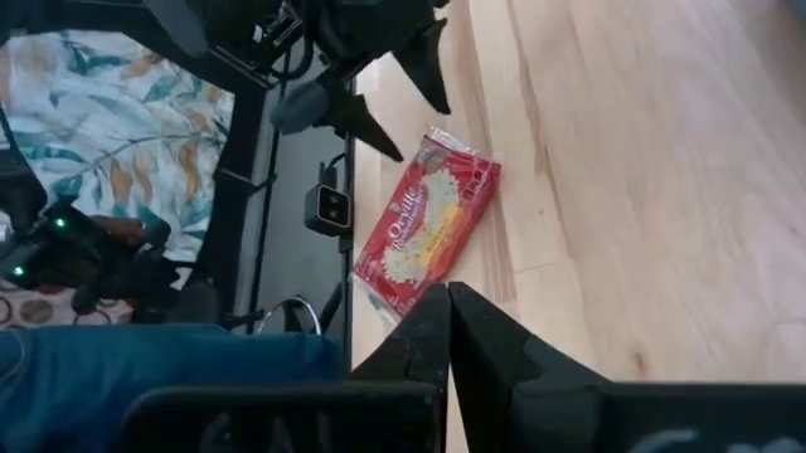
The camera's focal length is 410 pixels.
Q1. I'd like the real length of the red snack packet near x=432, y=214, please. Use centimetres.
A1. Probably 17.1 cm.

